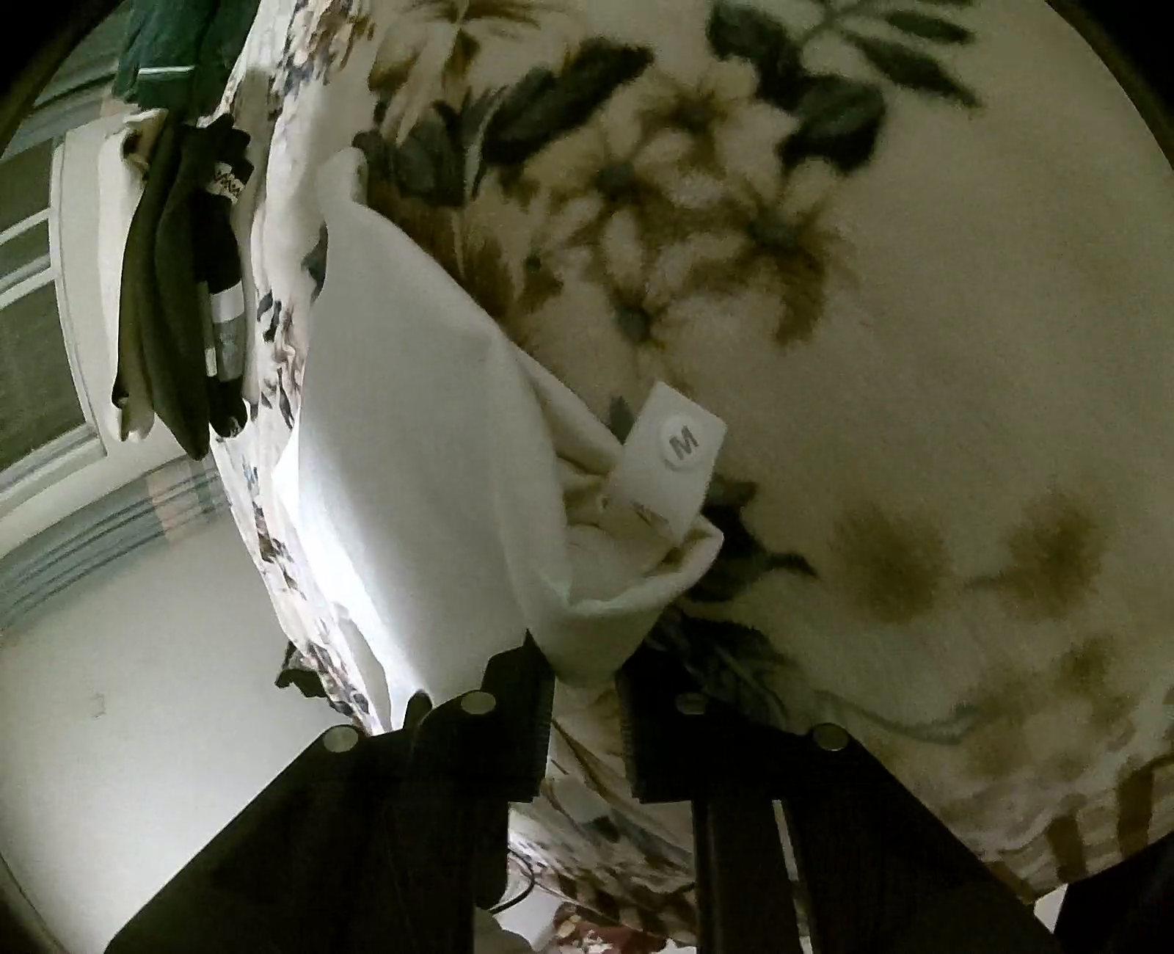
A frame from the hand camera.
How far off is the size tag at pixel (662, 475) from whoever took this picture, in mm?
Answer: 103
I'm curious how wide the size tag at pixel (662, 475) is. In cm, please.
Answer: 2.2
